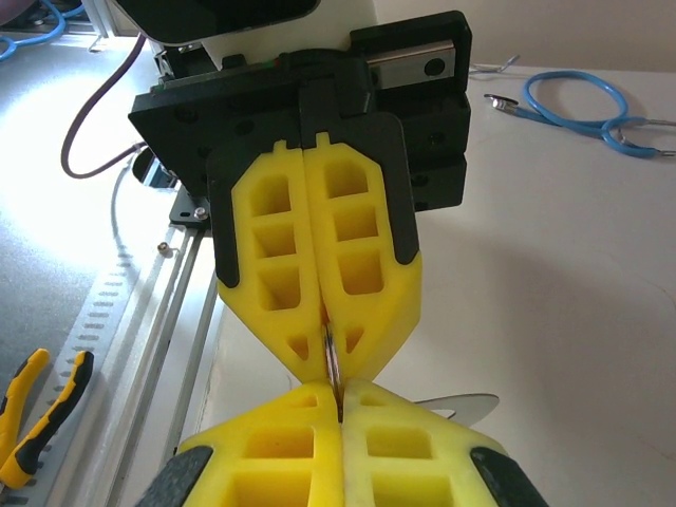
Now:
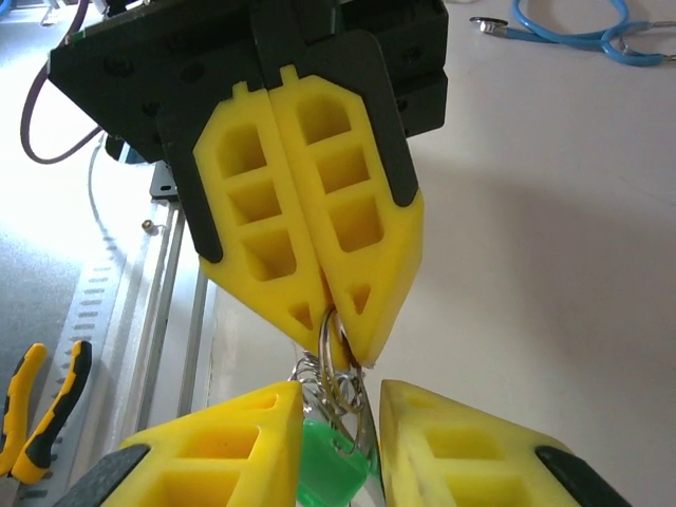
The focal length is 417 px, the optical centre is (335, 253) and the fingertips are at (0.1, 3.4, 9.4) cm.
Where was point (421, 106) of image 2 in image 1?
[440, 183]
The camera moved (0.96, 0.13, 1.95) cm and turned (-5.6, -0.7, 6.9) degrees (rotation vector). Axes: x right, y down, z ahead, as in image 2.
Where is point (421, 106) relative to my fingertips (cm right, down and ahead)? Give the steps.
Match in image 1: (440, 183)
Lens distortion: small, but the point shifts too little to triangulate reliably
Estimated depth ≈ 13.9 cm
Right of the camera = (x - centre x) · depth / focal length = (421 - 335) · 13.9 / 417 = 2.9 cm
Down from the camera = (y - centre y) · depth / focal length = (106 - 253) · 13.9 / 417 = -4.9 cm
From the fingertips = (right, down, depth) - fingertips = (2.9, -4.9, 13.9) - (0.1, 3.4, 9.4) = (2.8, -8.3, 4.5) cm
Between the fingers? no
